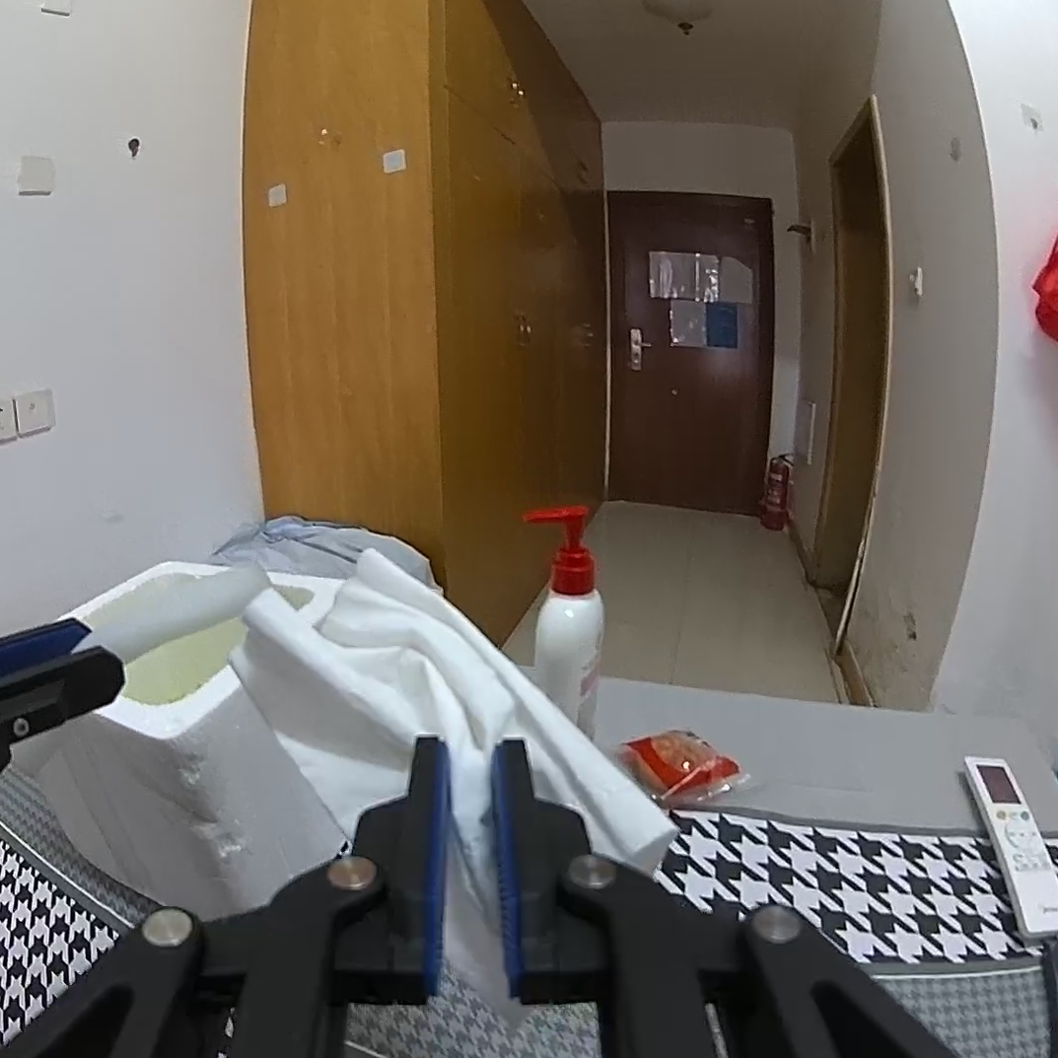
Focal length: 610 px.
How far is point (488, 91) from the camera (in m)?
1.301
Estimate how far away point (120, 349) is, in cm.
109.1
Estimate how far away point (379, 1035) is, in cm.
23.4
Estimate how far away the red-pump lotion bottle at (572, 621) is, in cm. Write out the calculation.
Real size ≈ 4.2 cm
Edges: (537, 624), (605, 620)
Apparent size = √((605 − 537)² + (624 − 620)²) = 68 px
Depth = focal length × real size ÷ apparent size = 610 × 4.2 ÷ 68 = 37.7 cm
